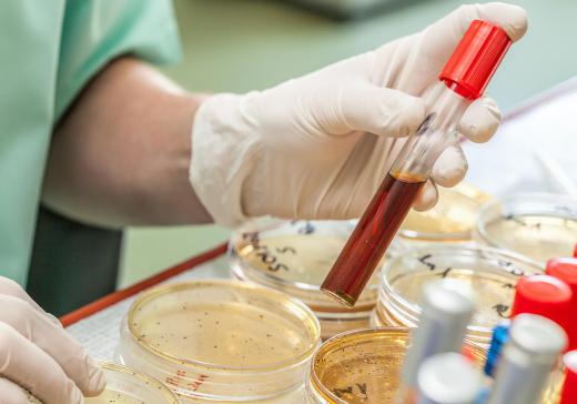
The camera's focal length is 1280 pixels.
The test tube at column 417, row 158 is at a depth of 60.7 cm.
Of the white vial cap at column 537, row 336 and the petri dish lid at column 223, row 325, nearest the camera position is the white vial cap.
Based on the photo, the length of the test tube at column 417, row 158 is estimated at 14.5 cm.
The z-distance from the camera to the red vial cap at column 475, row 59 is 55.4 cm.
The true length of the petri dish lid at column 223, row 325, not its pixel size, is 9.4 cm.
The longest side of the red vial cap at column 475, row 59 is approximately 3.4 cm.
